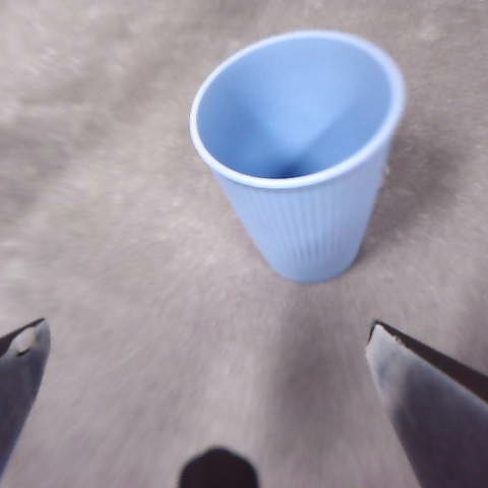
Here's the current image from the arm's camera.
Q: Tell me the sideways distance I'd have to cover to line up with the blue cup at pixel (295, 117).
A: right 4.3 cm
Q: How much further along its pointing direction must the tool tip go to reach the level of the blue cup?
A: about 12.4 cm
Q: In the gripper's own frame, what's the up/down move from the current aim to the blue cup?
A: up 4.8 cm
